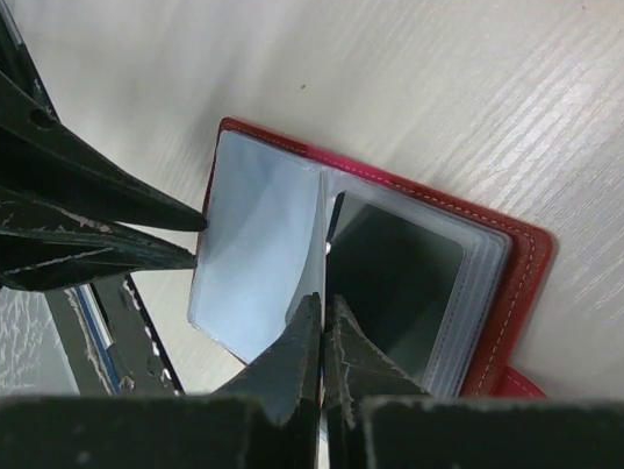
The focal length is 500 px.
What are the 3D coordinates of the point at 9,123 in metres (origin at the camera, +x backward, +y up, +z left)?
(-0.195, 0.042, 0.115)

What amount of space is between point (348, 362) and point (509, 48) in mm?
107

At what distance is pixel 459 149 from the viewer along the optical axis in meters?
0.158

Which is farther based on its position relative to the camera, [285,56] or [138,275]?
[138,275]

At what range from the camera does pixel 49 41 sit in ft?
1.306

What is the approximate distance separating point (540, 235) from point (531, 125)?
0.032 m

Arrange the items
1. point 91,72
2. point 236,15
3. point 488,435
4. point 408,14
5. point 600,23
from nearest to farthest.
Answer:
point 488,435 → point 600,23 → point 408,14 → point 236,15 → point 91,72

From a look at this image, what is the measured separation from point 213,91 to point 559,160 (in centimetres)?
16.8

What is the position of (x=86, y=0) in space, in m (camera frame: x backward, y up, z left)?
(-0.348, 0.158, 0.153)

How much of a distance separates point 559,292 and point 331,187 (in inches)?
3.36

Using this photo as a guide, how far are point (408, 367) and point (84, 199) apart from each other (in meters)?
0.160

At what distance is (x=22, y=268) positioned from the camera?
0.709 ft

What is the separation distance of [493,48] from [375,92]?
44 mm

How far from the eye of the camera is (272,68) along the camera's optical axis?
0.218 metres

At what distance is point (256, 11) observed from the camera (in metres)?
0.224

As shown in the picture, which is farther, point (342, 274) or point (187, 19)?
point (187, 19)

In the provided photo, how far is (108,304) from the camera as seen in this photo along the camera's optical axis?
33.8 cm

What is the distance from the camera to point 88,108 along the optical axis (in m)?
0.350

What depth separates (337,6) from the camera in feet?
0.626

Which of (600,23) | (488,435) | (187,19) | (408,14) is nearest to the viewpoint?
(488,435)

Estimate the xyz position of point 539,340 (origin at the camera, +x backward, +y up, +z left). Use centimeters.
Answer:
(-14.1, -3.0, -6.5)

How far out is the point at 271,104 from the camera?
0.720 feet

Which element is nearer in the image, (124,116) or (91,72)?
(124,116)
